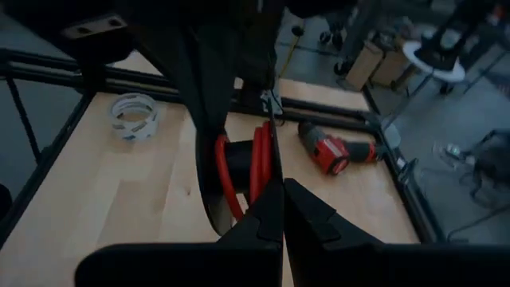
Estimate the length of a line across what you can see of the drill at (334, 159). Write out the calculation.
Real span: about 8.7 cm
Edges: (330, 174), (342, 139)
Span in pixels = sqrt((342 - 330)^2 + (174 - 139)^2) = 37 px
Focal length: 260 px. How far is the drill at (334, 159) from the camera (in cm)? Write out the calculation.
Distance = focal length * real span / span in pixels = 260 * 8.7 / 37 = 61.1 cm
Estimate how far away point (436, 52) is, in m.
1.56
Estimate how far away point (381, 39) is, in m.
2.35
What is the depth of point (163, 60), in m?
0.13
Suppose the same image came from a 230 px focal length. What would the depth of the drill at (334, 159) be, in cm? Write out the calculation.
Distance = focal length * real span / span in pixels = 230 * 8.7 / 37 = 54.1 cm
